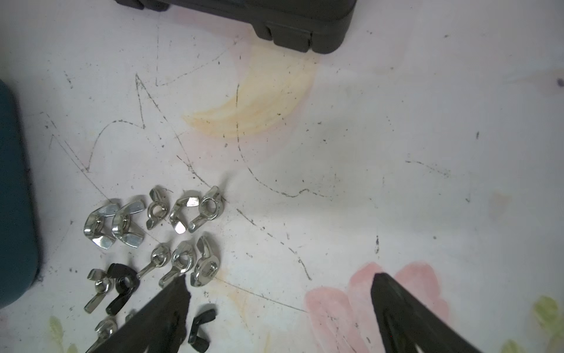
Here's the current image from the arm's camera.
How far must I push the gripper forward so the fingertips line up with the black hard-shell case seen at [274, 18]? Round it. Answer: Measured along the approach axis, the fingertips are short of the black hard-shell case seen at [274, 18] by 4 inches.
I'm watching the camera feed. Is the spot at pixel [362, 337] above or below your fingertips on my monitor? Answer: In the picture, the spot at pixel [362, 337] is below the fingertips.
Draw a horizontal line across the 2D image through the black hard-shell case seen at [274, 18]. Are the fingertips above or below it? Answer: In the 2D image, the fingertips are below the black hard-shell case seen at [274, 18].
